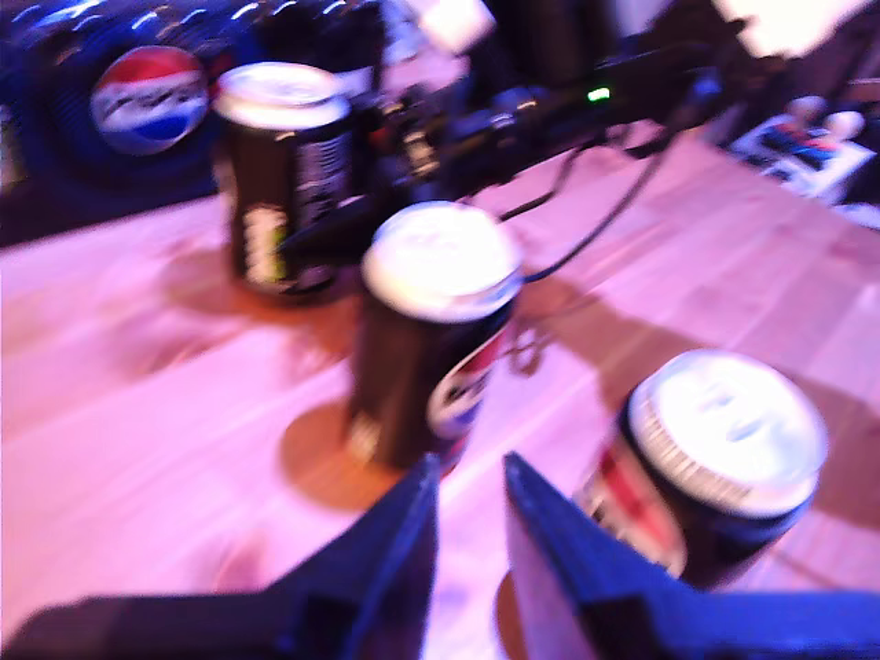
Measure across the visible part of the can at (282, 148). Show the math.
Physical size: about 12.0 cm
Opposite edges: (282, 63), (282, 293)
Size in pixels = 293 - 63 = 230 px
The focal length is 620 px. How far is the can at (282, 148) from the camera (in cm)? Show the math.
Depth = focal length * physical size / size in pixels = 620 * 12.0 / 230 = 32.3 cm
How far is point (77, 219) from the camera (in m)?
0.375
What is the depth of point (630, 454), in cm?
20.8
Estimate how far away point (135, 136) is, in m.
0.372
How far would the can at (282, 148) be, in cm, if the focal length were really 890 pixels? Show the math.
Depth = focal length * physical size / size in pixels = 890 * 12.0 / 230 = 46.4 cm
